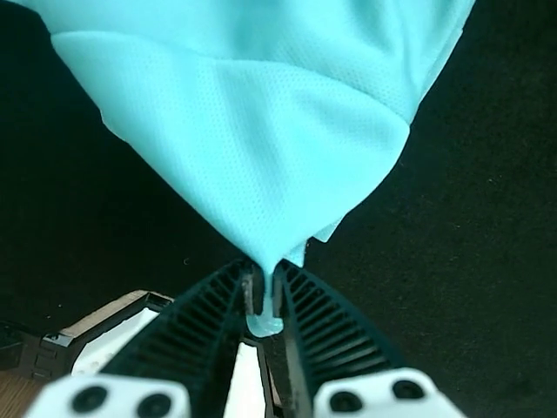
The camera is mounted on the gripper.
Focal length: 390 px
How far is the spot at (359, 333) from where the picture was taken?
Options: 2.0 centimetres | 4.4 centimetres | 0.9 centimetres | 9.4 centimetres

9.4 centimetres

What is the distance between the camera and the spot at (522, 167)?
Options: 17.4 centimetres | 174.1 centimetres | 80.8 centimetres | 37.5 centimetres

17.4 centimetres

Need depth of the spot at (153, 295) from the camera.
Options: 12.0 centimetres | 21.1 centimetres

21.1 centimetres

From this vantage point, how far off is the spot at (529, 16)?
Options: 14.9 centimetres | 29.9 centimetres

14.9 centimetres

Could you check which is nearer to the camera, the spot at (51, 192) or the spot at (89, 59)?
Options: the spot at (89, 59) | the spot at (51, 192)

the spot at (89, 59)

Check: the spot at (251, 155) nearer than 20 centimetres to camera?
Options: No | Yes

Yes

Taking depth into account, what's the distance between the spot at (359, 333) and the spot at (251, 155)?
Options: 14.0 centimetres | 6.7 centimetres

6.7 centimetres

Roughly how far is the spot at (153, 295) from the spot at (522, 167) in the actual scene?
Options: 98.8 centimetres | 18.8 centimetres | 32.7 centimetres | 56.9 centimetres

18.8 centimetres

